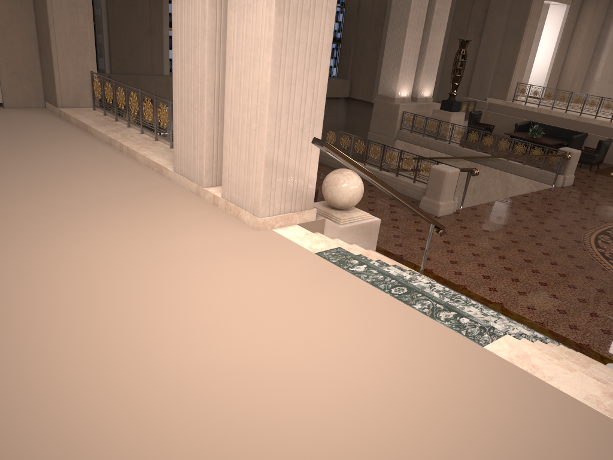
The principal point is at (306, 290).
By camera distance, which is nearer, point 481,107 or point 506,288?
point 506,288

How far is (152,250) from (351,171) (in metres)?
2.71

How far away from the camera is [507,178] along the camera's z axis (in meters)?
13.1

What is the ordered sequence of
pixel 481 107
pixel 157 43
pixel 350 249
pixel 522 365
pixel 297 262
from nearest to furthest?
pixel 522 365 < pixel 297 262 < pixel 350 249 < pixel 157 43 < pixel 481 107

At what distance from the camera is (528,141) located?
16.2 meters

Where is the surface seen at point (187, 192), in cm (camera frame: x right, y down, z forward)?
(-136, -112, 602)

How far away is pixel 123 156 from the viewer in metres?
7.10

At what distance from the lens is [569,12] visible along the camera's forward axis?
19285mm

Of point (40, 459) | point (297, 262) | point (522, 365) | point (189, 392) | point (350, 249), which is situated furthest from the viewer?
point (350, 249)

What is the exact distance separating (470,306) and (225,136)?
2903 mm

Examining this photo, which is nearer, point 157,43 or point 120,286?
point 120,286

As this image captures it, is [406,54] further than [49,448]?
Yes

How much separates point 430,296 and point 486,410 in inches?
55.4

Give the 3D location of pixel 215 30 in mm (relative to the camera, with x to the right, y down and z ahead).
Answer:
(-894, -2543, 5167)

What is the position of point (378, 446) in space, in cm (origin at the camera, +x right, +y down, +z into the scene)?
(37, 80, 271)

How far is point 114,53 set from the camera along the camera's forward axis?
1604 cm

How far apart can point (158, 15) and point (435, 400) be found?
56.1 ft

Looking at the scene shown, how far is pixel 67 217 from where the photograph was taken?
500 cm

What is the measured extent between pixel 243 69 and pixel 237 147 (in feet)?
2.36

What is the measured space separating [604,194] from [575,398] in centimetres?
1057

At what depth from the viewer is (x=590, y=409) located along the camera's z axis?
3.19m

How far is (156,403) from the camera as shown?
111 inches

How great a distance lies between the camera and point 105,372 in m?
3.01
